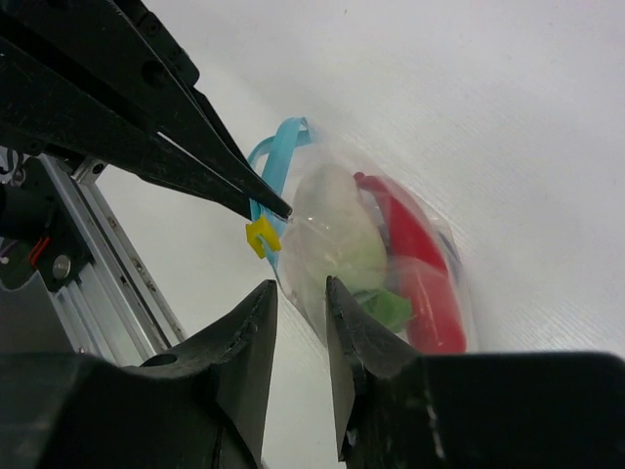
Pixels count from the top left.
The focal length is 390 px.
What distance separates the red chili pepper at (435, 331) from the camera in cm? No need to be exact. 24
Should the end effector go left or right so it's aligned with the red chili pepper at (435, 331)? right
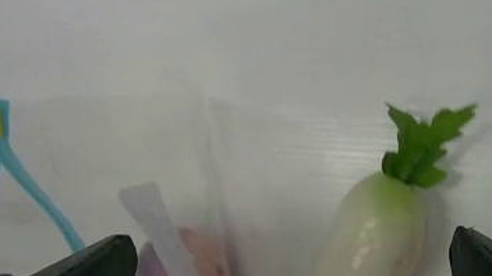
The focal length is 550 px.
What distance separates the white radish at (368, 259) from the camera in cm? No need to be exact. 32
Should the end effector go left or right so it's aligned with the white radish at (368, 259)? right
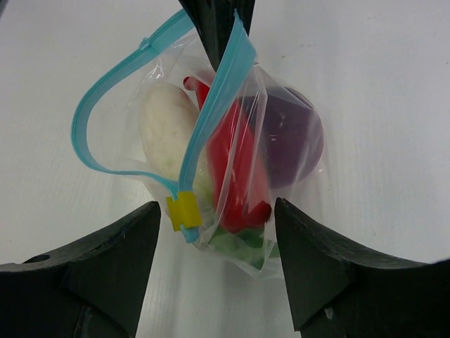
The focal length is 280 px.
What distance separates the red chili pepper at (247, 209) from the camera in cm? No need to be exact. 15
Should the end effector go left or right so it's aligned with the red chili pepper at (247, 209)? right
